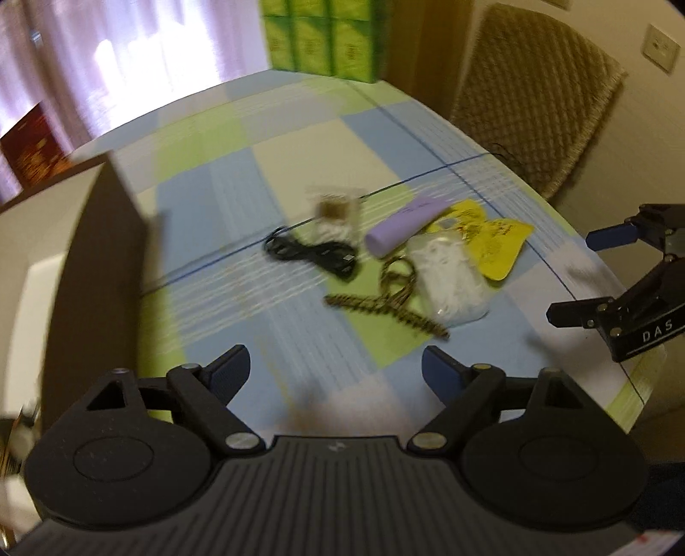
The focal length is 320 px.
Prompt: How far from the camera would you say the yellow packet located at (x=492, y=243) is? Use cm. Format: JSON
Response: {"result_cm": 29.2}

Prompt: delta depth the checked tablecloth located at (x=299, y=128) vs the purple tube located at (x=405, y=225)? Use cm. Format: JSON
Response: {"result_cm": 14.1}

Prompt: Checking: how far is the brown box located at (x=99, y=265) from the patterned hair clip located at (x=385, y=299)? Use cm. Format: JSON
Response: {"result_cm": 25.6}

